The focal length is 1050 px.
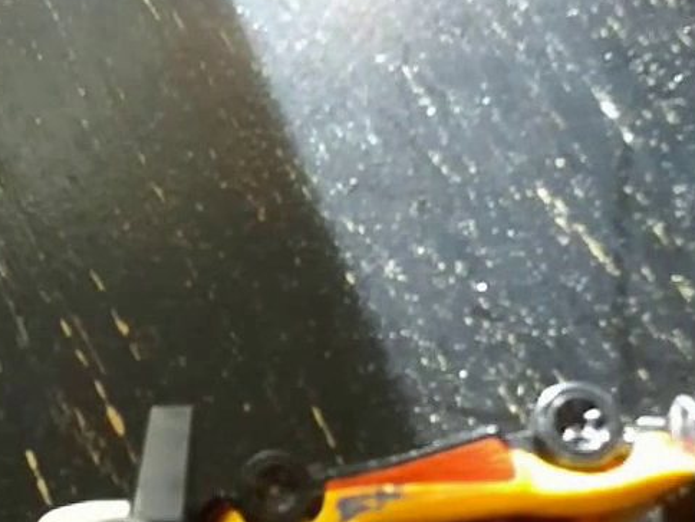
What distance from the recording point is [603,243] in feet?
0.663

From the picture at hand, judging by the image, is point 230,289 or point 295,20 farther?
point 295,20

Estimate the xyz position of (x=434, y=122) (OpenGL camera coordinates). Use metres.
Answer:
(0.016, 0.027, -0.211)

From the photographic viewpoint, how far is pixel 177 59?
213mm

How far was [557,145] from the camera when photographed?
21.1 cm

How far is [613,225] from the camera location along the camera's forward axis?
0.204 m

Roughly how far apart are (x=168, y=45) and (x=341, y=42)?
0.035m

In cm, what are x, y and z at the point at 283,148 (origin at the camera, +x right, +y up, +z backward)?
(-1.3, 2.2, -20.6)

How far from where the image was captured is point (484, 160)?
0.208 m

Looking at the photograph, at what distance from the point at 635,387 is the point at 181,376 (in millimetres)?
79

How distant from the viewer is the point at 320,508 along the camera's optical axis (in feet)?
0.493

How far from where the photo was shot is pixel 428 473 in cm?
15.3

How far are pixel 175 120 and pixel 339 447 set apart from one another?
73 mm

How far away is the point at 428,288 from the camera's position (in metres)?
0.194

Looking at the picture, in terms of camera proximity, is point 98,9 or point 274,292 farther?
point 98,9

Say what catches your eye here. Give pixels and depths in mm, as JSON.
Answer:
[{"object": "toy car", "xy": [432, 508], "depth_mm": 149}]

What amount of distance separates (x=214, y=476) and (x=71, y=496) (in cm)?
2.4
